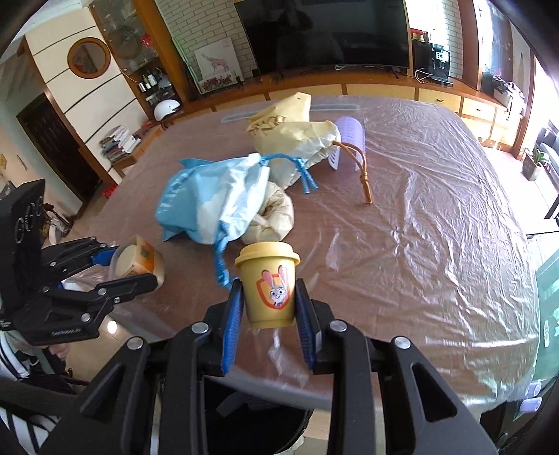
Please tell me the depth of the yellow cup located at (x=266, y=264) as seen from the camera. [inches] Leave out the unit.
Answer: 4.2
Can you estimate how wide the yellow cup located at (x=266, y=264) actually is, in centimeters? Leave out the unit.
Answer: 2.7
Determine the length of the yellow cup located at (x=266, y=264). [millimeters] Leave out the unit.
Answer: 44
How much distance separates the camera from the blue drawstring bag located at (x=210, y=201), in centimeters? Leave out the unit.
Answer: 15.6
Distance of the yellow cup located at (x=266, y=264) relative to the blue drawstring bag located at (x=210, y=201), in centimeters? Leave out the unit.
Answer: 7.6
